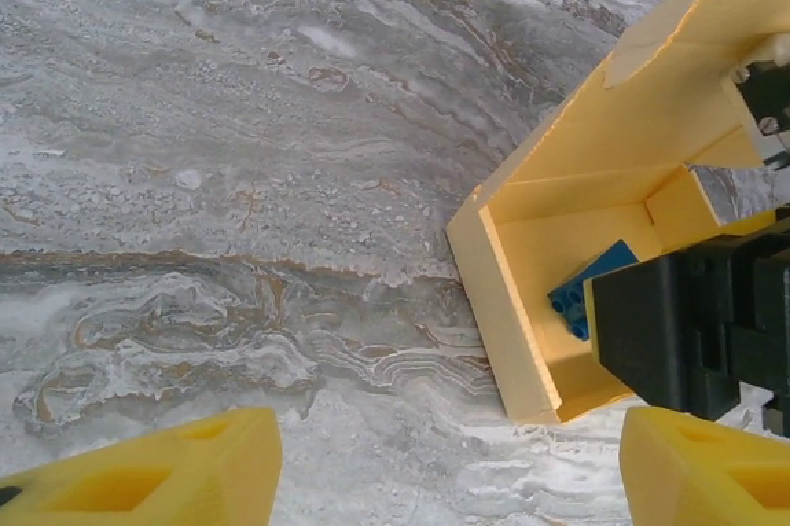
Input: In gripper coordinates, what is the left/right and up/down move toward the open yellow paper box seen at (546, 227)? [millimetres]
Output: Go 55 millimetres right and 58 millimetres down.
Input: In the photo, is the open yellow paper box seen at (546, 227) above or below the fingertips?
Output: The open yellow paper box seen at (546, 227) appears above the fingertips in the photo.
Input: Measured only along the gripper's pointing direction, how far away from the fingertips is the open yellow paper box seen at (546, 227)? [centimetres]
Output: It's 21.2 centimetres.
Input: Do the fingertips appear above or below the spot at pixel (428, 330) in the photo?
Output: In the photo, the fingertips are below the spot at pixel (428, 330).
